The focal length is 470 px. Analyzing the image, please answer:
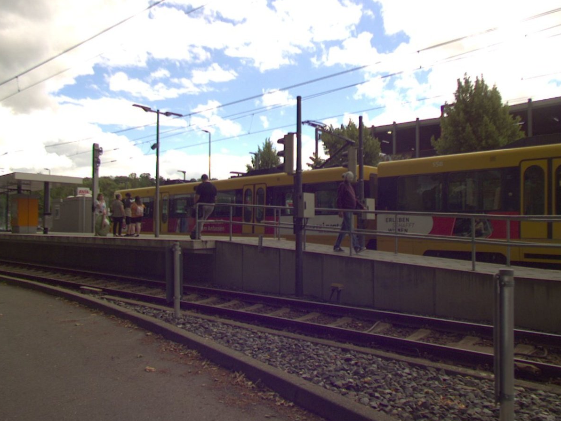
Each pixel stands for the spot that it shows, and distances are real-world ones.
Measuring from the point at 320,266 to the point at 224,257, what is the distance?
294cm

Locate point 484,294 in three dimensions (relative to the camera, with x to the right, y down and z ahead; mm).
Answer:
(3237, 1295, 7428)

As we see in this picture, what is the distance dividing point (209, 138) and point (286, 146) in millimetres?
34510

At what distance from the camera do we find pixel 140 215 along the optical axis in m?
15.9

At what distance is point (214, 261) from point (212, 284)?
57 centimetres

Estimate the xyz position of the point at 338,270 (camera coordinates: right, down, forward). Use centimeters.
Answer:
(115, 116, 932)

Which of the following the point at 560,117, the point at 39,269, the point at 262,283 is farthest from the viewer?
the point at 560,117

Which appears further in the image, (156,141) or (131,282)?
(156,141)

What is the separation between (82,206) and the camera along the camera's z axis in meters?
33.2

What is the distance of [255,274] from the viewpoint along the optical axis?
10871 mm

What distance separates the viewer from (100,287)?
39.1 feet

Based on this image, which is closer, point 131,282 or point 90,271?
point 131,282

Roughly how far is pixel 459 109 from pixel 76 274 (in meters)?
26.1

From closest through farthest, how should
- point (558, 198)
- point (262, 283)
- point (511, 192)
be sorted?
point (262, 283), point (558, 198), point (511, 192)

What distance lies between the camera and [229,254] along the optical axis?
1149 centimetres

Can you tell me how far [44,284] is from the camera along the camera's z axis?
38.0 ft

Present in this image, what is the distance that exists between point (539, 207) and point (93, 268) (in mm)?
14397

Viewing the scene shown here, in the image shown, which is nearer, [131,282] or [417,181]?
[131,282]

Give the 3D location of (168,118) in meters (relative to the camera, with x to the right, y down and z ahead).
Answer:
(-3.79, -3.03, 15.88)

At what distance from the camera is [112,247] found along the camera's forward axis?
1398 centimetres

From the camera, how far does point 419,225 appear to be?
14246mm

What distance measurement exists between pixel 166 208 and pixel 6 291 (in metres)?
14.3

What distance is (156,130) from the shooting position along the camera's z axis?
15.5 m
